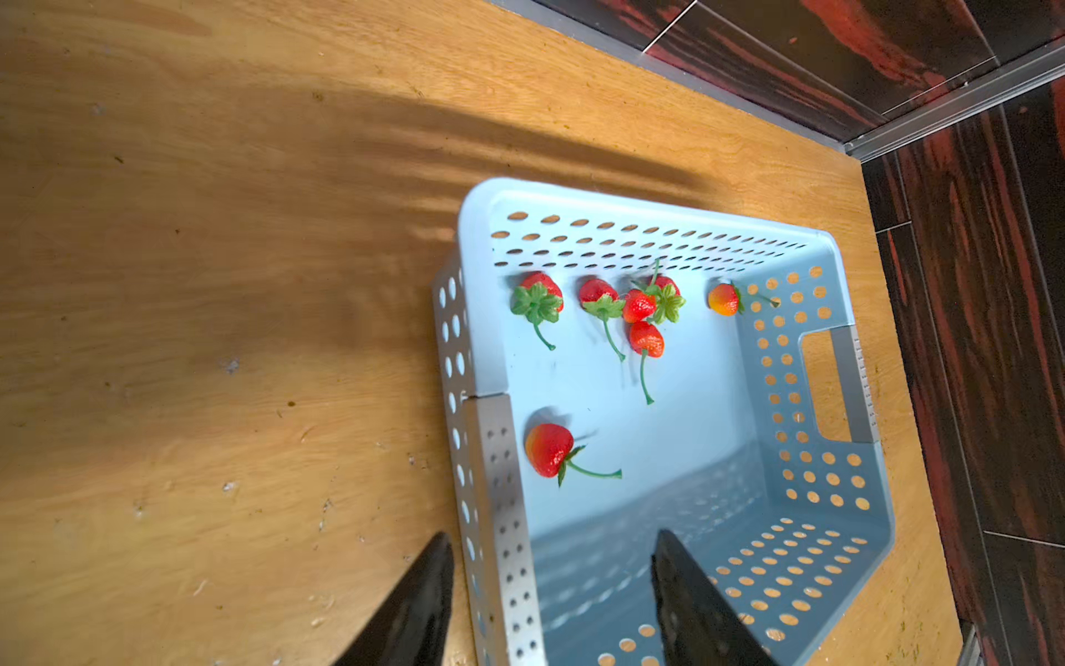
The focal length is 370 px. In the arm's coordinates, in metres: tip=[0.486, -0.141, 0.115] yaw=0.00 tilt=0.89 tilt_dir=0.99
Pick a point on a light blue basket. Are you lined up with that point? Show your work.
Light blue basket: at (496, 461)
Going straight down, the gripper lands at: (505, 530)
Error right in the picture ≈ -0.004 m
Error up in the picture ≈ 0.018 m
Picture right, in the arm's axes = (cos(yaw), sin(yaw)) = (cos(0.00), sin(0.00)) = (1.000, 0.000)
Picture up, in the arm's axes = (-sin(yaw), cos(yaw)) = (0.000, 1.000)
Move = error right × picture right + error up × picture up = -0.004 × (1.000, 0.000) + 0.018 × (0.000, 1.000) = (-0.004, 0.018) m
Goal = tip + move = (0.486, -0.141) + (-0.004, 0.018) = (0.482, -0.123) m
Distance to move = √((-0.004)² + 0.018²) = 0.018 m
Lined up (within 0.02 m)? 0.018 < 0.02, so yes
